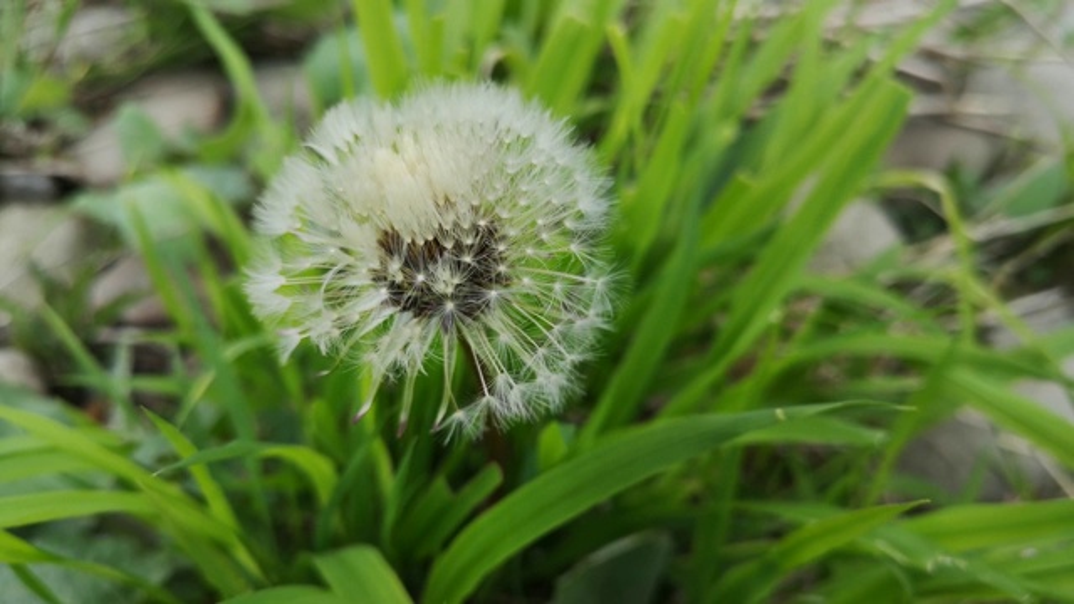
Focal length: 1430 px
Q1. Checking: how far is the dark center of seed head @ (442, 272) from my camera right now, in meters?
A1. It's roughly 0.161 meters from the lens.

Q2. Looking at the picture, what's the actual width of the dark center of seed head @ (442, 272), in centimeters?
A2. Looks like 1.4 centimeters.

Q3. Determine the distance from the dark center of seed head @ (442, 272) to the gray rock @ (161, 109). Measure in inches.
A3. It's about 6.3 inches.

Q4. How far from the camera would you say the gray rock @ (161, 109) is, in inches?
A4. Roughly 11.8 inches from the viewpoint.

